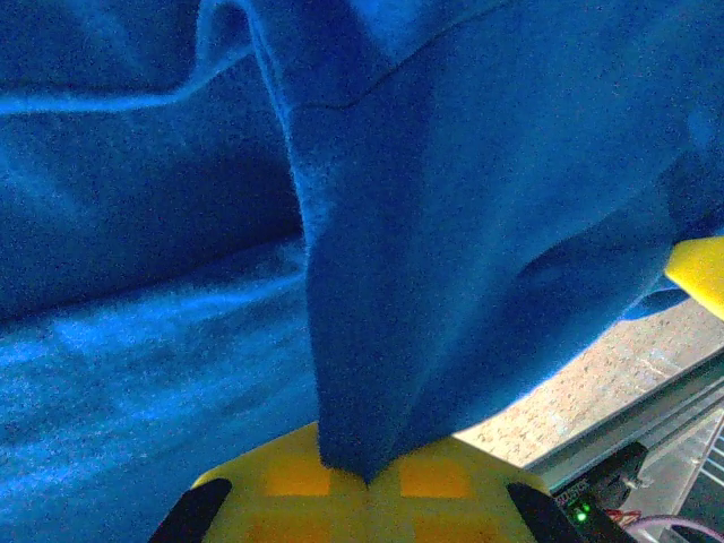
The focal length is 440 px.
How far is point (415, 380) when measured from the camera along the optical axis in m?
0.10

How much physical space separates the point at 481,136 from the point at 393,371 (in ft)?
0.21

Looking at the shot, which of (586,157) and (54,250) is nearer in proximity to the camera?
(54,250)

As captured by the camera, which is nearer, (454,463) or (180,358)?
(454,463)

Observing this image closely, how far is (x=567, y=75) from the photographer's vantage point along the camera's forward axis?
0.13 meters

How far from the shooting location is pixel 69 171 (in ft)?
0.27

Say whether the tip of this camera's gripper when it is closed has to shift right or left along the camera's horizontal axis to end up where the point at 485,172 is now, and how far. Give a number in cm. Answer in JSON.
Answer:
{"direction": "right", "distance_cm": 3.2}

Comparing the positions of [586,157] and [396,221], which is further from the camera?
[586,157]

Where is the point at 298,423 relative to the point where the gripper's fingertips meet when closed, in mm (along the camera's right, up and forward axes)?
(-22, -15, 50)

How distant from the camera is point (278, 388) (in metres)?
0.13

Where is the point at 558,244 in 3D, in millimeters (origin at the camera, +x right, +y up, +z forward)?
(70, 9, 156)

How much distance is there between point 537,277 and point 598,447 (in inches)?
9.28

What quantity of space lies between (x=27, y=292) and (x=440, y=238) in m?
0.09

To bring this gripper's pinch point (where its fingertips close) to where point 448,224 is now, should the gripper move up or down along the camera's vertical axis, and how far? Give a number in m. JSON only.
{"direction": "up", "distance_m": 0.046}

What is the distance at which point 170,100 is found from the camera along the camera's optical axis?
87 mm

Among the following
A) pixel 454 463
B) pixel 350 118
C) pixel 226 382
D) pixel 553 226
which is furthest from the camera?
pixel 553 226

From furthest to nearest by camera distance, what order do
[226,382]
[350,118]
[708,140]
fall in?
1. [708,140]
2. [226,382]
3. [350,118]

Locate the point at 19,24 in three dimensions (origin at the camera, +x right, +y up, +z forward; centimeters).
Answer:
(-5.6, 4.1, 7.2)

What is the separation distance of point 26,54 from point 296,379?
0.10 meters

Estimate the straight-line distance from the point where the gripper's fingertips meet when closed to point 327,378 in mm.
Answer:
17

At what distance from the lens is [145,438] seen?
4.56 inches

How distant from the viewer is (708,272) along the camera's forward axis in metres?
0.17

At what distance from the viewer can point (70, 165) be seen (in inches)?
3.25

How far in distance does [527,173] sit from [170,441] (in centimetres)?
12.6

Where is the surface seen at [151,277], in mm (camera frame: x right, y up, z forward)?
(-49, -2, 101)

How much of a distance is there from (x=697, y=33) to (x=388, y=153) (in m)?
0.14

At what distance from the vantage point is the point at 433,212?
0.11m
